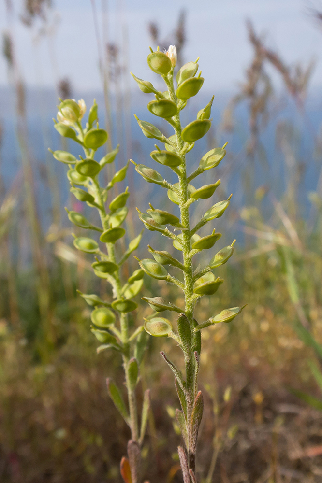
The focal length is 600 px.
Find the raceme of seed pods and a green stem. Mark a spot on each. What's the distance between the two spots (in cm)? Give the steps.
Raceme of seed pods: at (186, 238), depth ≈ 12.5 cm
Green stem: at (187, 273), depth ≈ 12.5 cm
Gap in the image plane ≈ 0.7 cm
Depth gap = 12.5 − 12.5 = 0.0 cm
Distance = √(gap in the image plane² + depth gap²) = √(0.7² + 0.0²) = 0.7 cm
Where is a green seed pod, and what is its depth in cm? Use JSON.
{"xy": [160, 304], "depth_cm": 12.3}
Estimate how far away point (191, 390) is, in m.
0.126
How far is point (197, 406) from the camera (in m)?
0.123
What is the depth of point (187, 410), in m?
0.126
